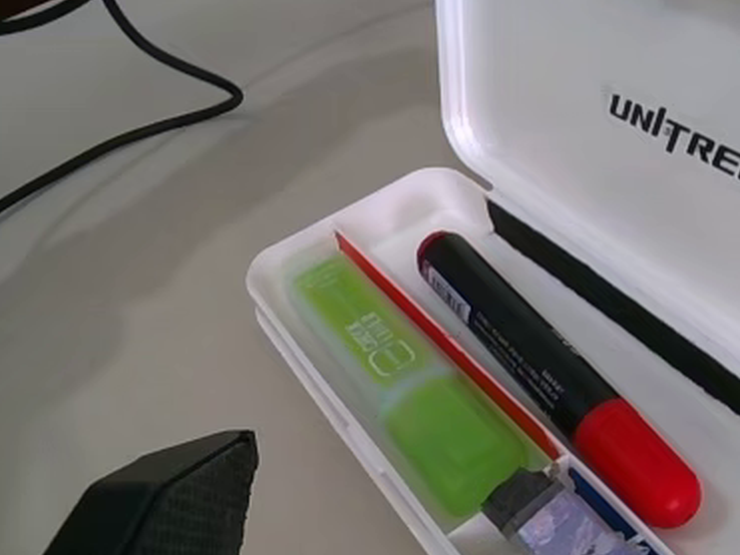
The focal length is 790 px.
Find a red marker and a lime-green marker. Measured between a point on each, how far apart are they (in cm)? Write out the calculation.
Red marker: at (599, 422), depth ≈ 20.2 cm
Lime-green marker: at (461, 448), depth ≈ 20.9 cm
Difference in the image plane ≈ 3.6 cm
Depth difference = 20.9 - 20.2 = 0.7 cm
Total distance = √(difference in the image plane² + depth difference²) = √(3.6² + 0.7²) = 3.7 cm
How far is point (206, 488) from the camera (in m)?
0.08
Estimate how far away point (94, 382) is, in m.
0.27
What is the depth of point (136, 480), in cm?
7.6
